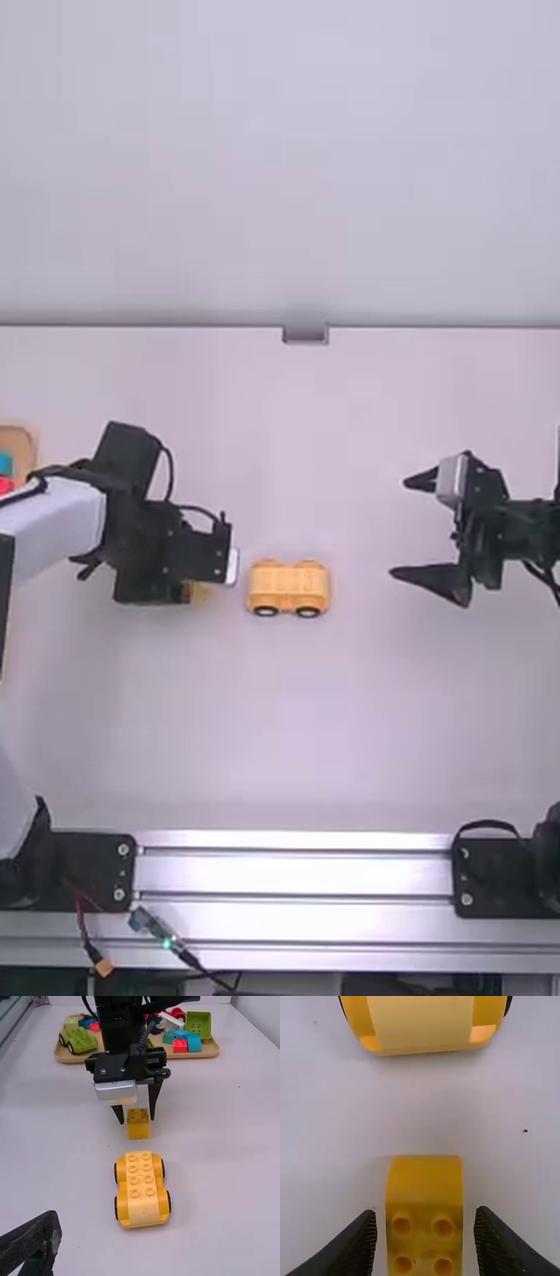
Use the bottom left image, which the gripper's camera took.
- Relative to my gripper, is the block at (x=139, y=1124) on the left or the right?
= left
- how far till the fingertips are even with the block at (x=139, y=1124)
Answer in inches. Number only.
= 9.6
